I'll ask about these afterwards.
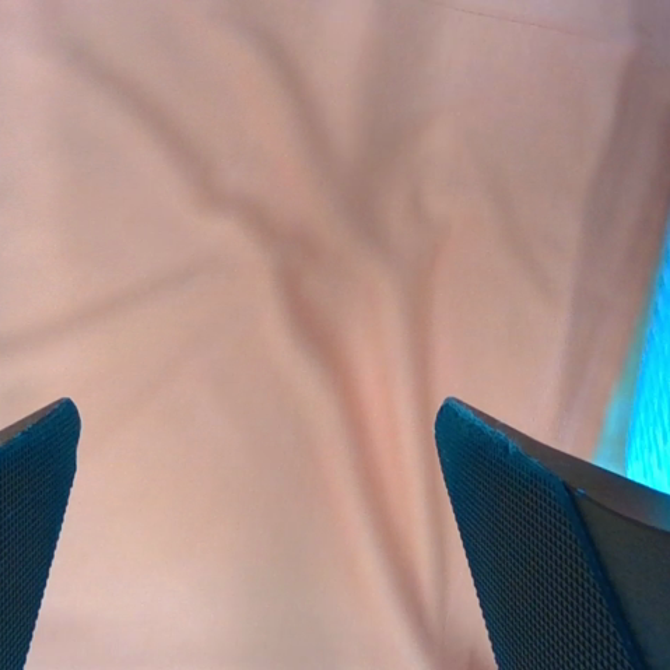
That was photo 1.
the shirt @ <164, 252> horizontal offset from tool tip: 4.7 cm left.
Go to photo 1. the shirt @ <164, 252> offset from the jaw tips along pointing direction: 13.2 cm.
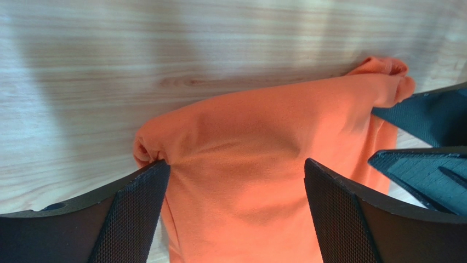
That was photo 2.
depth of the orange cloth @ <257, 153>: 15.1 cm.
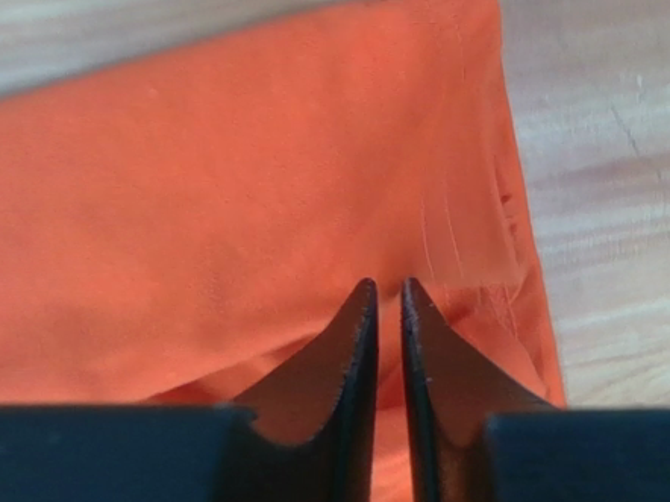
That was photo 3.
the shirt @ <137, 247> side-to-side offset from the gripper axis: 7.5 cm left.
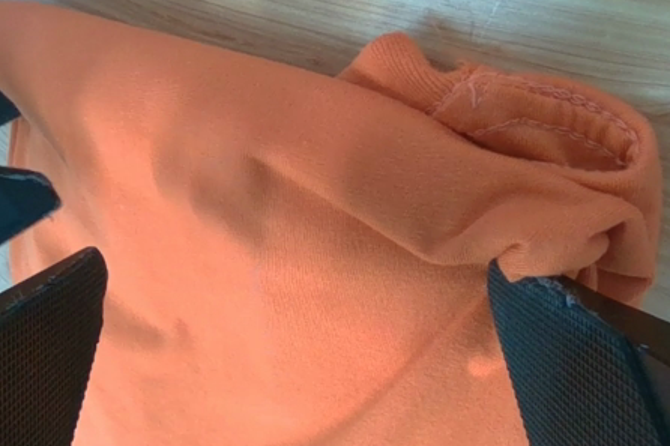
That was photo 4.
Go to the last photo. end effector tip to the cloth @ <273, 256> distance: 1.4 cm.
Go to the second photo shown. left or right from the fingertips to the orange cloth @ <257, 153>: Right.
